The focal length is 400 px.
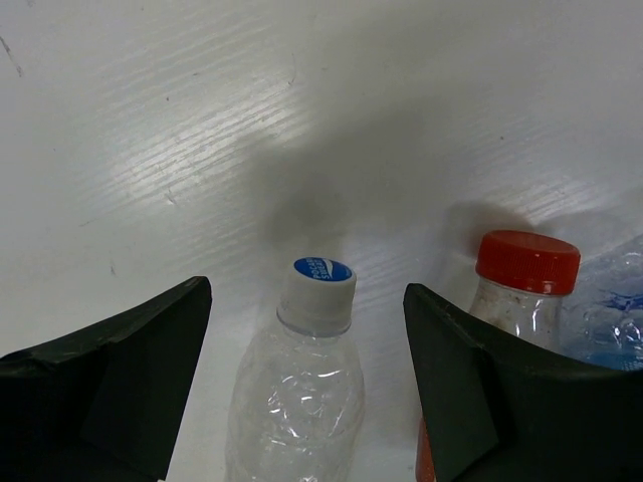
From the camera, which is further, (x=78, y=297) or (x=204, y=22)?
(x=78, y=297)

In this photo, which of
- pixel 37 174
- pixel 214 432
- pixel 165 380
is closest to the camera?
pixel 165 380

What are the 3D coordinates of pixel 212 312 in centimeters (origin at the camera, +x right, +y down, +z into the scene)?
(-5.7, 3.6, 20.8)

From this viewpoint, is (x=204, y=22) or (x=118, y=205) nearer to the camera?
(x=204, y=22)

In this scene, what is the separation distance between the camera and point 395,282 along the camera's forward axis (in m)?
0.201

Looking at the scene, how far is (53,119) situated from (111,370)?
0.146 metres

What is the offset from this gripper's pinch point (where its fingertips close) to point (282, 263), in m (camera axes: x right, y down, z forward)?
(-0.013, -0.007, 0.049)

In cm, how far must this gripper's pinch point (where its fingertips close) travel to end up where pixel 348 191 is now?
5.8

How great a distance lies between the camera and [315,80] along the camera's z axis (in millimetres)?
169

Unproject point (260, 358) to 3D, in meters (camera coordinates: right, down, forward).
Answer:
(-0.033, 0.062, 0.214)

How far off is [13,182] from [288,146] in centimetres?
13.2

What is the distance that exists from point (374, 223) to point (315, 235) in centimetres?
2.9

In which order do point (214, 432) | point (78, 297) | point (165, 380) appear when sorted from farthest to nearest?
point (214, 432) → point (78, 297) → point (165, 380)

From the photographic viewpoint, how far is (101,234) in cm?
19.3

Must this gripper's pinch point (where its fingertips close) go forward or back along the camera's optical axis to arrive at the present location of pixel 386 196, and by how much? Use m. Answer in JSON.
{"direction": "forward", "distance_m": 0.037}

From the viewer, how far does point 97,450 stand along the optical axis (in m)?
0.077

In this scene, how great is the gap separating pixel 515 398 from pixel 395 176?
131mm

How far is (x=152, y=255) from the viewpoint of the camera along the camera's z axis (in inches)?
7.75

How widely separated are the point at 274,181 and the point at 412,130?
0.218 ft

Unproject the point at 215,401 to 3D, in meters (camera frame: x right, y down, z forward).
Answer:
(-0.061, 0.091, 0.227)

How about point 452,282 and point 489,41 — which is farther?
point 452,282

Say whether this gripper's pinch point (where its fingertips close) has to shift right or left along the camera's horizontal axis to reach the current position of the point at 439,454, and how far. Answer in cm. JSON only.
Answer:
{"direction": "right", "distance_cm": 3.8}

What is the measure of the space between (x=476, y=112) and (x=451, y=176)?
2.9cm

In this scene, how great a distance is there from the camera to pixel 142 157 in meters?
0.181

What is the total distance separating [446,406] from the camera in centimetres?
10.0

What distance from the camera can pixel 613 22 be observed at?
0.161m

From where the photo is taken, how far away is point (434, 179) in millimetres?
183
